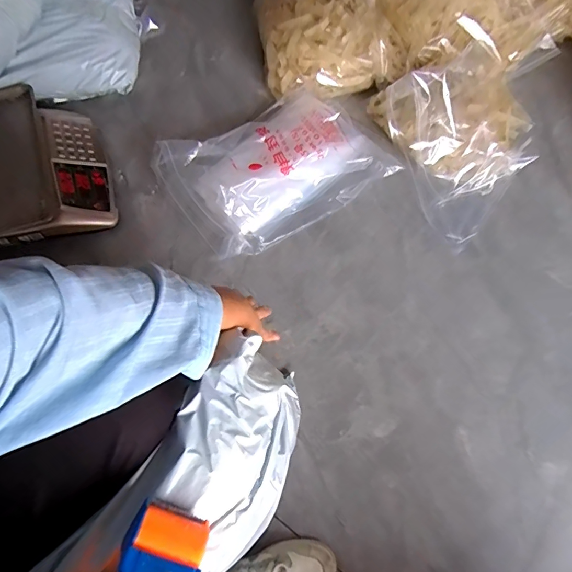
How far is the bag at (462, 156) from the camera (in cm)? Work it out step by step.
Edge pixels: (396, 80), (477, 232)
True size ≈ 37.1 cm
Size in the image = √((477 - 396)² + (232 - 80)²) = 172 px
Focal length ≈ 410 px
Distance = focal length × true size / size in the image = 410 × 37.1 / 172 = 88.4 cm
